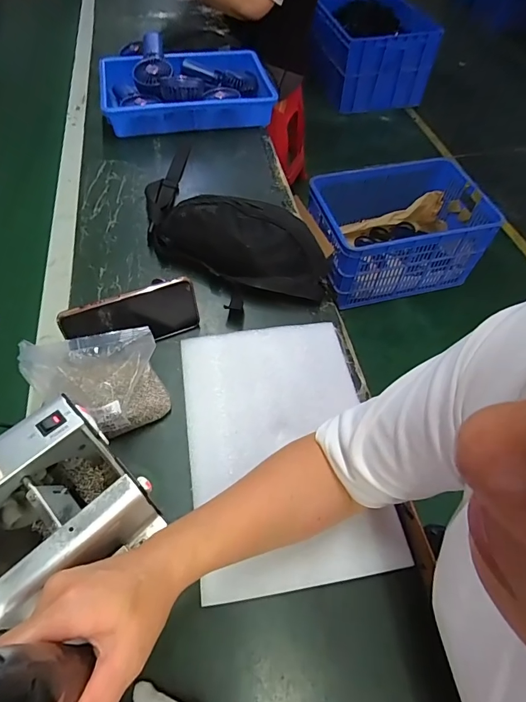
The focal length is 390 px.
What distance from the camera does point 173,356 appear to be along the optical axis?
54.4 centimetres

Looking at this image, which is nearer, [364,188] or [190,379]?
[190,379]

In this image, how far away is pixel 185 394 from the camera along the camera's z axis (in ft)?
1.660

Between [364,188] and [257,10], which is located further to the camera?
[364,188]

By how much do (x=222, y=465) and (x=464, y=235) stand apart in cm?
124.6

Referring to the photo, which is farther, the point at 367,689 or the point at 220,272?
the point at 220,272

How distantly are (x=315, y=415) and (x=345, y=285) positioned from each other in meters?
0.976

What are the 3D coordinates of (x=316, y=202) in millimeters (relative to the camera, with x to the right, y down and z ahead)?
(194, -538, 1425)

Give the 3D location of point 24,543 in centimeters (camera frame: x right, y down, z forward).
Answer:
(-21.3, 17.2, 35.0)

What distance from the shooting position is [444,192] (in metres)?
1.557

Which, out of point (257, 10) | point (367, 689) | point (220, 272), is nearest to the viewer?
point (367, 689)

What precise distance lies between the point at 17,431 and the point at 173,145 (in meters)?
0.693

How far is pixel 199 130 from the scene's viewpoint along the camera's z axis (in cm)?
84.1

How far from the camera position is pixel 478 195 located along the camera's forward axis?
1.393 metres

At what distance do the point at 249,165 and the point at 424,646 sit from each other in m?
0.813

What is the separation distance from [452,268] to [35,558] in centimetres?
153.8

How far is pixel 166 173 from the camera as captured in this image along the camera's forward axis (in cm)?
75.3

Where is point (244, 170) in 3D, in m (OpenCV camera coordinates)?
(-0.037, -0.366, 0.794)

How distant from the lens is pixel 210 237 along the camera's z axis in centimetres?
60.5

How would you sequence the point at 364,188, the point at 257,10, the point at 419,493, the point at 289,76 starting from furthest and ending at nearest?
1. the point at 364,188
2. the point at 289,76
3. the point at 257,10
4. the point at 419,493

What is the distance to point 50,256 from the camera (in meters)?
0.614

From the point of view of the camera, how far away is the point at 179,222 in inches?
24.19

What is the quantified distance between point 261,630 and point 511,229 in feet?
5.998
